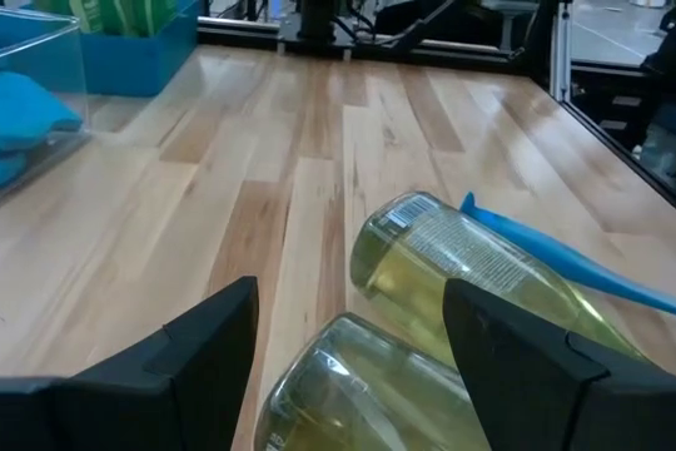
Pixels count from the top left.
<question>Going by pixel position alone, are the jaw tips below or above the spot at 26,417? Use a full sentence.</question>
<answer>In the image, the jaw tips are above the spot at 26,417.</answer>
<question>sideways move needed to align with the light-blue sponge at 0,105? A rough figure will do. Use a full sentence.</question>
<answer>Measured sideways from the fingers, the position of the light-blue sponge at 0,105 is 25 centimeters to the left.</answer>
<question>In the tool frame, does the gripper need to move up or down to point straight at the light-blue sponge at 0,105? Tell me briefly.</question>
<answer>Move up.</answer>
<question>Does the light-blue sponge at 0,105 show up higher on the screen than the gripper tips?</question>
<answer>Yes.</answer>
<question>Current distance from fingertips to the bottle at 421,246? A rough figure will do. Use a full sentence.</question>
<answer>From the end effector fingertips to the bottle at 421,246 it is 11 centimeters.</answer>
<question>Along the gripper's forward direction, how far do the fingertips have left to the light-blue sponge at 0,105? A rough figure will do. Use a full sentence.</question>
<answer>The approach depth from the fingertips to the light-blue sponge at 0,105 is about 22 centimeters.</answer>
